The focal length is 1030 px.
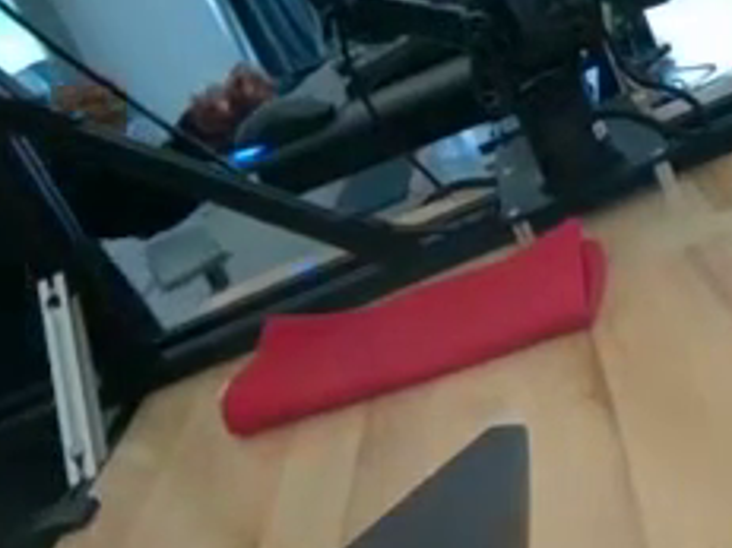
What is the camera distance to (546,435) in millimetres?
476

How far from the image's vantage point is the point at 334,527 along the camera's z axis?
49.9 centimetres

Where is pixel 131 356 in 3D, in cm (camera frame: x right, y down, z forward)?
(-16.6, 6.1, 80.3)

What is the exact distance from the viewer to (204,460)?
0.644 meters

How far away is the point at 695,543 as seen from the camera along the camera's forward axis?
0.359 m

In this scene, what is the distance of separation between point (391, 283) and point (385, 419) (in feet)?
0.656

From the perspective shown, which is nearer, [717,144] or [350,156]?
[717,144]

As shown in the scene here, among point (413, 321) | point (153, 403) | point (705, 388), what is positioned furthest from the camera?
point (153, 403)

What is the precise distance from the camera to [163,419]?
2.463 ft

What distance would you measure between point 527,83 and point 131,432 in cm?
36.4

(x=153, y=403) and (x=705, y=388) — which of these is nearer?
(x=705, y=388)

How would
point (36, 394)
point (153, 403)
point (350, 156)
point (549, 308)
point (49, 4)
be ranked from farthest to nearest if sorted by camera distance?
point (49, 4) → point (350, 156) → point (36, 394) → point (153, 403) → point (549, 308)

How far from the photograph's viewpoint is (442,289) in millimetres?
677

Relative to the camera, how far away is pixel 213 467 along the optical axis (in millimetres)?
634

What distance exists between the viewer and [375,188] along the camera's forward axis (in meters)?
1.137

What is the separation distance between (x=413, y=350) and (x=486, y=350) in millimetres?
55

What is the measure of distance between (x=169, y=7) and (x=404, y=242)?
16.000 ft

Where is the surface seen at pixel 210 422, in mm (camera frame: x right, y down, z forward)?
(-97, 97, 701)

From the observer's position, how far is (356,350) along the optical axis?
653 millimetres

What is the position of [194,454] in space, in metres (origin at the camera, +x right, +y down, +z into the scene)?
(-0.101, 0.111, 0.663)

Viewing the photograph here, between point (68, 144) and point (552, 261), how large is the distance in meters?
0.347

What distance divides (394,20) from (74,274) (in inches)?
11.59

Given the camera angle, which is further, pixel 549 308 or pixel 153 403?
pixel 153 403
